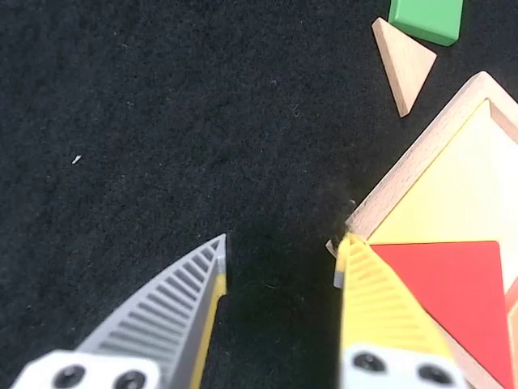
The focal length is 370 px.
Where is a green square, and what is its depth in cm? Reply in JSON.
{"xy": [426, 15], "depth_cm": 18.1}
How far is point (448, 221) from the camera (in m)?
0.173
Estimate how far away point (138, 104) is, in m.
0.158
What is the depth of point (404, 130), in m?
0.178
